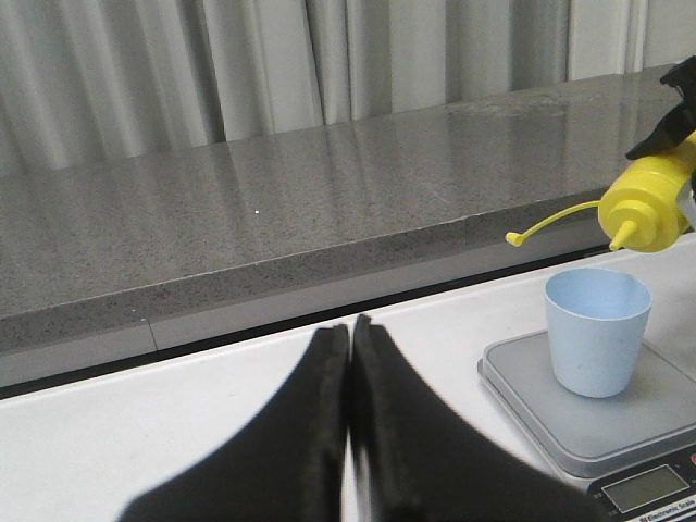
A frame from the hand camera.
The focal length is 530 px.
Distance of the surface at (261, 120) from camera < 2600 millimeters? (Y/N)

Y

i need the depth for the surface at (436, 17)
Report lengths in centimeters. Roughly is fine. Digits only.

116

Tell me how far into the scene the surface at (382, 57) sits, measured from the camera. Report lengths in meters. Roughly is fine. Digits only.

1.19

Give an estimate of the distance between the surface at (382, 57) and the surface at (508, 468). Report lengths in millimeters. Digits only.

1208

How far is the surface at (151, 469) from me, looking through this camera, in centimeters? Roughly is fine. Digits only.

46

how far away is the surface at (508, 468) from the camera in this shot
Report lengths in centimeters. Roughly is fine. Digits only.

7

